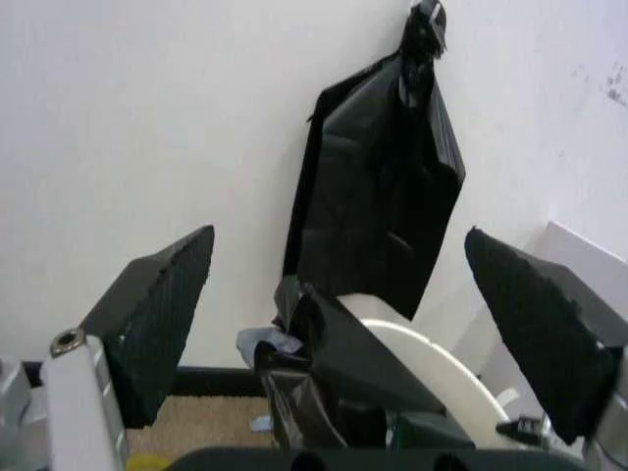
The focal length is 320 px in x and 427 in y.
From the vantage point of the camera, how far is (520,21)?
1.936 ft

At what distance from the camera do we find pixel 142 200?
19.39 inches

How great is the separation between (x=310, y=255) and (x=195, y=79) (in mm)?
275

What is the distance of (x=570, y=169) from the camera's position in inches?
29.37

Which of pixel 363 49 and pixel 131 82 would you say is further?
pixel 363 49

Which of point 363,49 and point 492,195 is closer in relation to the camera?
point 363,49

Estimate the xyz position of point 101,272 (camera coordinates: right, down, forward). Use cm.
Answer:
(-33.7, 4.3, 50.8)

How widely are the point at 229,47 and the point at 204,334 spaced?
37.8 cm

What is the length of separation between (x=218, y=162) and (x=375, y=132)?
25.9 cm

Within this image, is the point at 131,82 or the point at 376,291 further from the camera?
the point at 376,291

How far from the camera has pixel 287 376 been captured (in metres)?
0.358

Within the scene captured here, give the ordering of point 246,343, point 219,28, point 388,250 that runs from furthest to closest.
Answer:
1. point 388,250
2. point 219,28
3. point 246,343

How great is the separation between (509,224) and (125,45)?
80.0cm

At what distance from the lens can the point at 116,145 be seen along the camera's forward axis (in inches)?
18.03

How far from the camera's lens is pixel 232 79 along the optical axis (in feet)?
1.563

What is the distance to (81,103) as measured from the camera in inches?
16.92

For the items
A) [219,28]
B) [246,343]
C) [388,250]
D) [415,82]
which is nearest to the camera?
[246,343]

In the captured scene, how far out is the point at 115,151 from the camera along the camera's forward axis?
46.0cm

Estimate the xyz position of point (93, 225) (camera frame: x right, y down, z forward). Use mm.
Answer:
(-332, -13, 482)

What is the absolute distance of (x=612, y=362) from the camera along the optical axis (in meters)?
0.073

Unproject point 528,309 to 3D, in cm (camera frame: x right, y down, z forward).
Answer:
(6.3, 1.6, 9.2)

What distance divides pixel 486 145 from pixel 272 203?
449 mm

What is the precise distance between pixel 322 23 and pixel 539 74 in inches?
18.36
